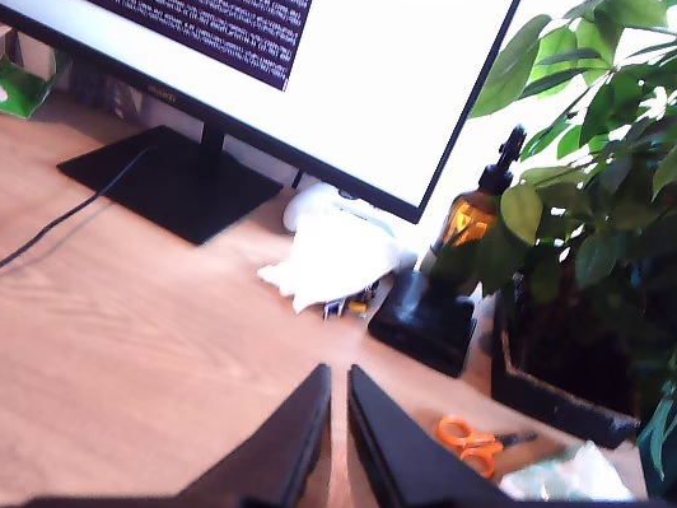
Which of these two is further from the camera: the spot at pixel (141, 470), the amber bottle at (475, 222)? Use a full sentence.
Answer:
Between the spot at pixel (141, 470) and the amber bottle at (475, 222), the object deeper in the scene is the amber bottle at (475, 222).
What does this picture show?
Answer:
It shows a wooden desk with a monitor, a leafy plant, an amber bottle and a pair of orange-handled scissors, seen past dark gripper fingers.
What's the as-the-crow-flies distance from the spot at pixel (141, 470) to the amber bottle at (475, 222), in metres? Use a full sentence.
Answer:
The distance separating the spot at pixel (141, 470) and the amber bottle at (475, 222) is roughly 0.376 m.
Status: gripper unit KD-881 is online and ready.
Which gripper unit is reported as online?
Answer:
The gripper unit reported as online is KD-881.
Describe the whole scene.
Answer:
A monitor on a flat black stand sits on a wooden desk, with a black cable running off to the left. To the right are a crumpled white item, an amber bottle with a black top and a leafy green plant in a dark container. Orange-handled scissors lie near the front right, and two dark gripper fingers reach in from the bottom edge.
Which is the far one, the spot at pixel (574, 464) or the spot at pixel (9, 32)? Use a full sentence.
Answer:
Ranking the spot at pixel (574, 464) and the spot at pixel (9, 32) by depth, the farther comes out as the spot at pixel (9, 32).
